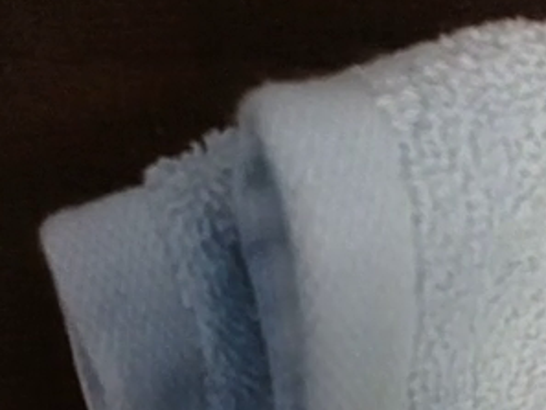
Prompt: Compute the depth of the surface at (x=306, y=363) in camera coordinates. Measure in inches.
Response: Roughly 2.6 in from the viewpoint.

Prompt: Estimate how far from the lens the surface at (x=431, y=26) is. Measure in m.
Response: The camera is 0.090 m from the surface at (x=431, y=26).

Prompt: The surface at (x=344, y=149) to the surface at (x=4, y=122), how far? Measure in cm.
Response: Straight line: 5.0 cm.

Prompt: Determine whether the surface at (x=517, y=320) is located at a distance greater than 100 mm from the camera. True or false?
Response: False

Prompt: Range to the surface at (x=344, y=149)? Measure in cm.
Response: Somewhere near 6.3 cm.

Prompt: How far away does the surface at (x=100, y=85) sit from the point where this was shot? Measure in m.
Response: Roughly 0.084 m from the viewpoint.

